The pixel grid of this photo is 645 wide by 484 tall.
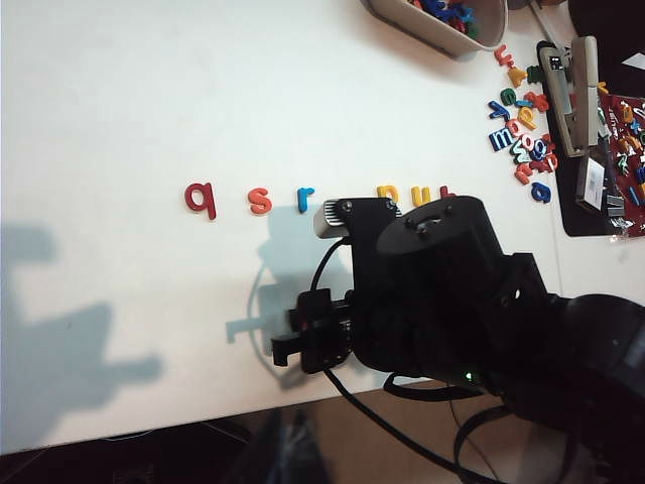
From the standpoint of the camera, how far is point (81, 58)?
36.9cm

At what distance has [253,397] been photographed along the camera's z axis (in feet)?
1.297

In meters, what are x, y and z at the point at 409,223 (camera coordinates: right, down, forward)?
(0.044, -0.011, 0.258)

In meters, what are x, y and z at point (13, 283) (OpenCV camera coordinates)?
(-0.226, 0.029, 0.327)

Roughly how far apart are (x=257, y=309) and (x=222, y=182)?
118mm

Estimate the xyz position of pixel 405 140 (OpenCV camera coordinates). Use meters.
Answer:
(0.085, -0.117, 0.520)

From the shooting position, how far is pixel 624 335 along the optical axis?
20.4 centimetres

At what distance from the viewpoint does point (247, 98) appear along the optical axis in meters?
0.433

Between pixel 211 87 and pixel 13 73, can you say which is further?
pixel 211 87

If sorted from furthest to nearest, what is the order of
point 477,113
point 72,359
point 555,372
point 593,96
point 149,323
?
point 593,96 → point 477,113 → point 149,323 → point 72,359 → point 555,372

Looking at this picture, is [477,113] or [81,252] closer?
[81,252]

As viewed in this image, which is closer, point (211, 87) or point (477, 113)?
point (211, 87)

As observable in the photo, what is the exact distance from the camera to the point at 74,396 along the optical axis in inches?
13.17

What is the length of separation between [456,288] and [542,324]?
5.4 centimetres

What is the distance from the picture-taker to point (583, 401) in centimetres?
19.8

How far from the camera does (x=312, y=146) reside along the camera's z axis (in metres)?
0.460

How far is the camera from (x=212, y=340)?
386 millimetres

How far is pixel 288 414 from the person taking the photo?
118.3 cm

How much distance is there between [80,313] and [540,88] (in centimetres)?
63.4

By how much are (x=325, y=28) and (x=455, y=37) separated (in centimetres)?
15.3

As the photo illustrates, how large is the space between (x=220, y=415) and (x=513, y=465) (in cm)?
139.4

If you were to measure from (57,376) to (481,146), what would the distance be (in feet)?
1.663

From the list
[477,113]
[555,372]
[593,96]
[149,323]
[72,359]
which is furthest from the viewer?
[593,96]
